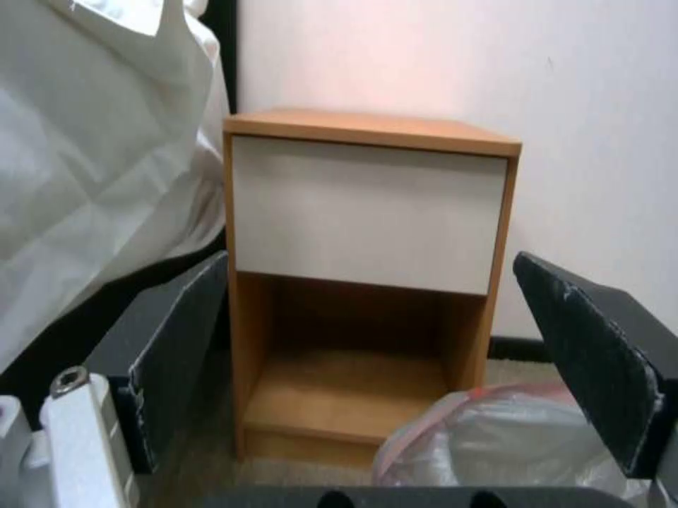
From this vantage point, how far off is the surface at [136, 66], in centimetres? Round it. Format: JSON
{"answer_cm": 26}
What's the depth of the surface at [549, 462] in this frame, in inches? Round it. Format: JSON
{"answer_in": 12}
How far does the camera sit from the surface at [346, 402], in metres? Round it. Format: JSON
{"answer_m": 0.62}
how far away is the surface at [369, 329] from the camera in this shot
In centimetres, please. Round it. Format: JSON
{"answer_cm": 79}
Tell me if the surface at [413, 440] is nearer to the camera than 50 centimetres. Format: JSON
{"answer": true}
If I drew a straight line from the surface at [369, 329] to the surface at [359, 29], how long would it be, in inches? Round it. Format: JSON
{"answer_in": 19}
